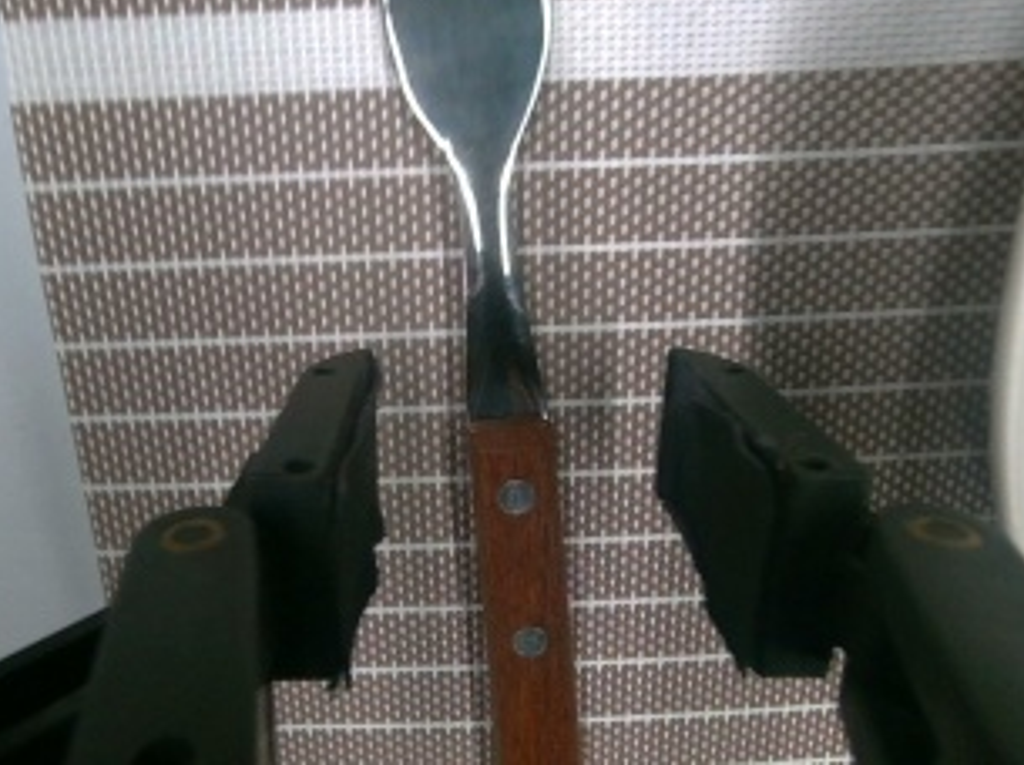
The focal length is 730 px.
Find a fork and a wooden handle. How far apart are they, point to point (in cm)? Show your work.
Fork: pixel (468, 18), depth ≈ 10.4 cm
Wooden handle: pixel (512, 444), depth ≈ 11.7 cm
Gap in the image plane ≈ 6.3 cm
Depth gap = 11.7 - 10.4 = 1.3 cm
Total distance = √(gap in the image plane² + depth gap²) = √(6.3² + 1.3²) = 6.4 cm
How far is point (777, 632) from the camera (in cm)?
7.4
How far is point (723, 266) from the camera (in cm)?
11.8
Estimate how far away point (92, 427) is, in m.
0.126
